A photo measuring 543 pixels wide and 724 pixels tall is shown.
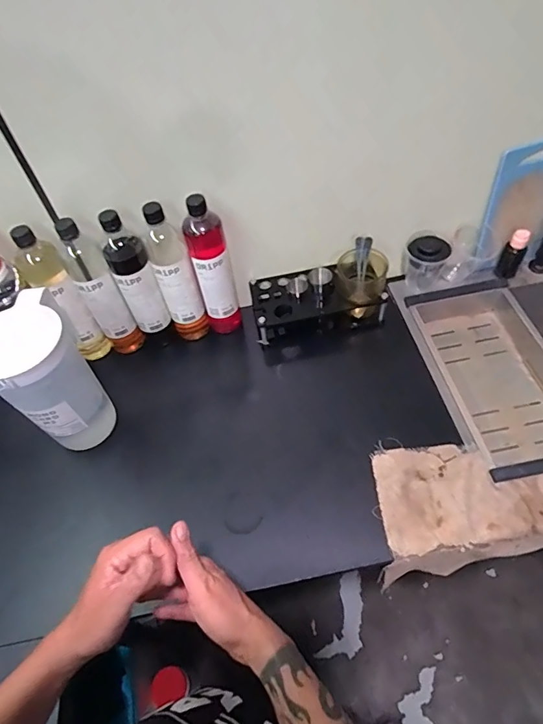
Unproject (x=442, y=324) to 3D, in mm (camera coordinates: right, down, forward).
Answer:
(350, -76, 899)

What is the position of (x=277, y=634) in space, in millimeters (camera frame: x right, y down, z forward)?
(5, 253, 405)

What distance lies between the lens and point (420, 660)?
1268mm

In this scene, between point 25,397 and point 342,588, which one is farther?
point 342,588

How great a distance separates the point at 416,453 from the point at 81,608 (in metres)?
0.502

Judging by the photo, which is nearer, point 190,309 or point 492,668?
point 190,309

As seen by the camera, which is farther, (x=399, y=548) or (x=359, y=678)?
(x=359, y=678)

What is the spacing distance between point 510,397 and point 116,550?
0.694 meters

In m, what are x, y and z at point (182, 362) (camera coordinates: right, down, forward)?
(-0.170, 0.002, 0.838)

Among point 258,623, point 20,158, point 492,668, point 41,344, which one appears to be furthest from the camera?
point 492,668

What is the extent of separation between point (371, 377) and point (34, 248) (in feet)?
1.926

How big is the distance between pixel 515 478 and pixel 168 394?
57.3 cm

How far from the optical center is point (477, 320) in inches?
34.96

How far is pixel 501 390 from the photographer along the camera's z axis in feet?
2.597

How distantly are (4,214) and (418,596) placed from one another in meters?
1.486

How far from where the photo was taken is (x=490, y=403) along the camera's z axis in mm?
777

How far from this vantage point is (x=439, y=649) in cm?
127.9

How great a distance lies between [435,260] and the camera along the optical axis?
80.5 cm

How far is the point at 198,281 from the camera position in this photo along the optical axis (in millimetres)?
759

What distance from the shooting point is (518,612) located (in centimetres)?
130.7

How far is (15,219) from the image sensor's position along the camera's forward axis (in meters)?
0.772

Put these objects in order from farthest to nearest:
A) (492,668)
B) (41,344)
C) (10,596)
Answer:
(492,668) > (10,596) > (41,344)

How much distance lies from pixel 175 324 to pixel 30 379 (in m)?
0.312
